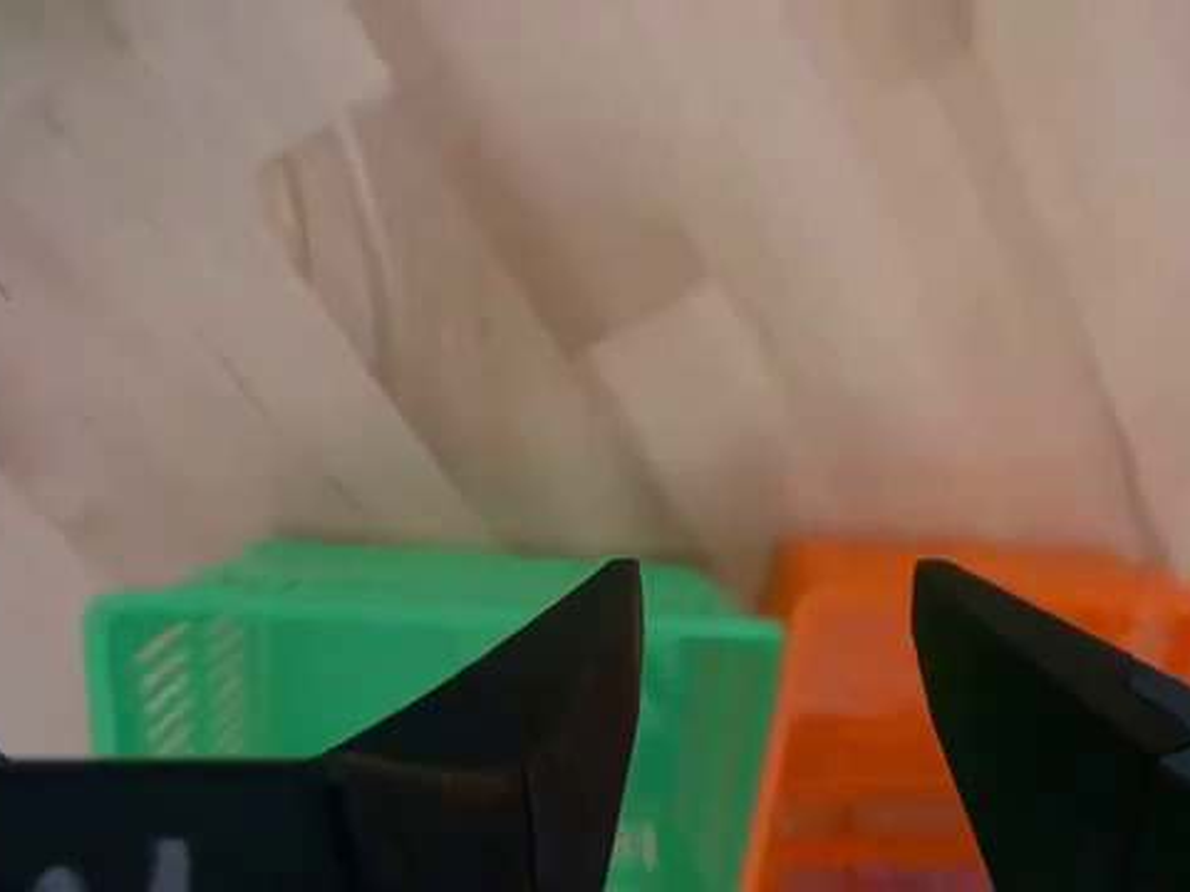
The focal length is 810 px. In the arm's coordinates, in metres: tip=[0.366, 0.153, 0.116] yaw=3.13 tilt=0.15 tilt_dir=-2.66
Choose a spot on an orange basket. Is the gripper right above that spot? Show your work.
Orange basket: pixel (859, 828)
Spot straight below the gripper: (699, 393)
Offset right in the image ~ 0.054 m
Offset up in the image ~ -0.153 m
Image right, in the arm's axes = (cos(yaw), sin(yaw)) = (cos(3.13), sin(3.13)) = (-1.000, 0.012)
Image up, in the arm's axes = (-sin(yaw), cos(yaw)) = (-0.012, -1.000)
Move = offset right * image right + offset up * image up = 0.054 * (-1.000, 0.012) + (-0.153) * (-0.012, -1.000) = (-0.052, 0.154) m
Goal = tip + move = (0.366, 0.153) + (-0.052, 0.154) = (0.314, 0.307) m
Distance to move = sqrt((-0.052)**2 + 0.154**2) = 0.163 m
Lined up (within 0.02 m)? 0.163 >= 0.02, so no
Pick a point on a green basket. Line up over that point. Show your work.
Green basket: pixel (254, 660)
Spot straight below the gripper: (699, 393)
Offset right in the image ~ -0.125 m
Offset up in the image ~ -0.070 m
Image right, in the arm's axes = (cos(yaw), sin(yaw)) = (cos(3.13), sin(3.13)) = (-1.000, 0.012)
Image up, in the arm's axes = (-sin(yaw), cos(yaw)) = (-0.012, -1.000)
Move = offset right * image right + offset up * image up = -0.125 * (-1.000, 0.012) + (-0.070) * (-0.012, -1.000) = (0.126, 0.069) m
Goal = tip + move = (0.366, 0.153) + (0.126, 0.069) = (0.492, 0.222) m
Distance to move = sqrt(0.126**2 + 0.069**2) = 0.144 m
Already lined up (within 0.02 m)? 0.144 >= 0.02, so no
